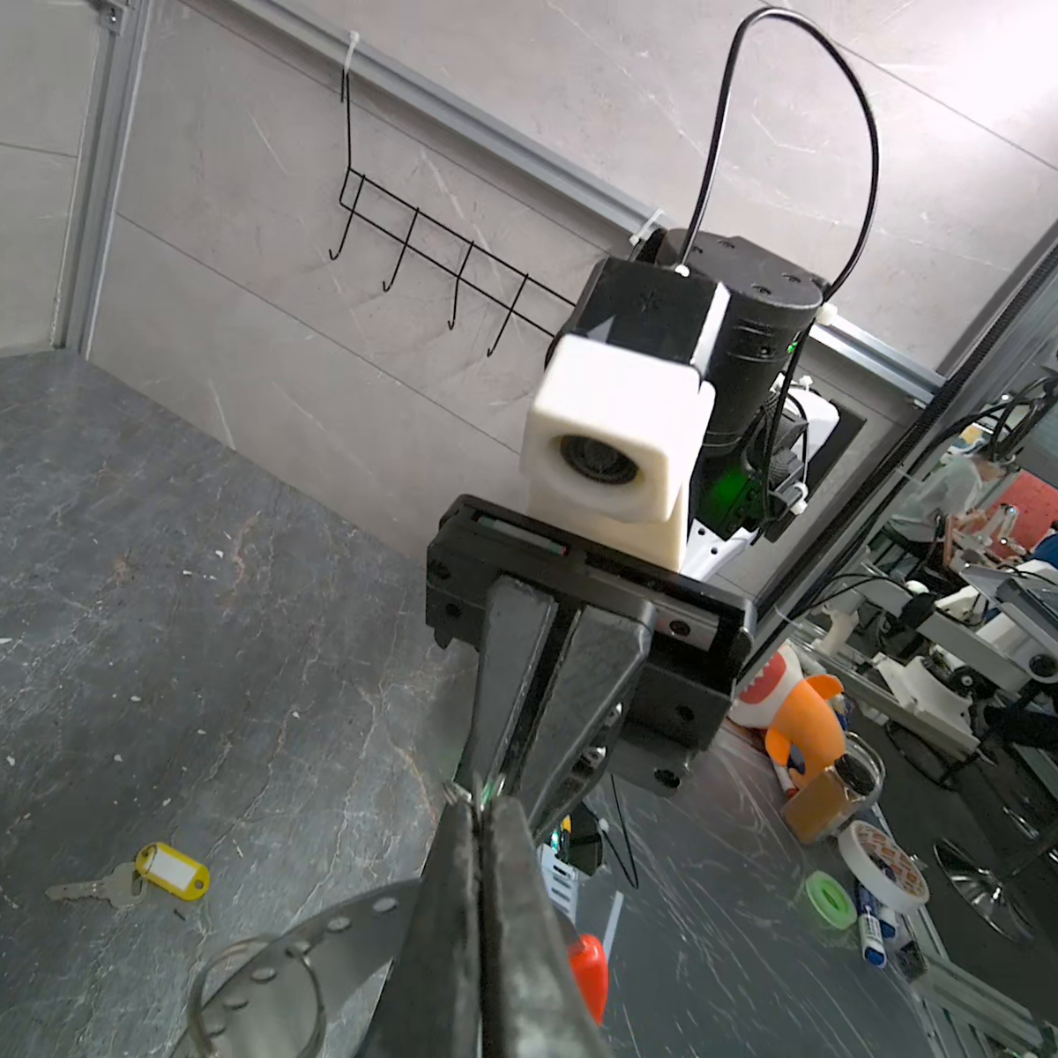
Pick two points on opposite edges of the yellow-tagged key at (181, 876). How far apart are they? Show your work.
Physical size ≈ 4.9 cm
Opposite edges: (139, 852), (206, 891)
Size in the image = √((206 − 139)² + (891 − 852)²) = 78 px
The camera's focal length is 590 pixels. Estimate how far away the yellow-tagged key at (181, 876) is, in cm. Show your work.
Distance from the camera = focal length × physical size / size in the image = 590 × 4.9 / 78 = 37.1 cm
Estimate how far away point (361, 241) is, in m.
0.743
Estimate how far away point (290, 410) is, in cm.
84.6
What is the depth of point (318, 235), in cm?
75.4
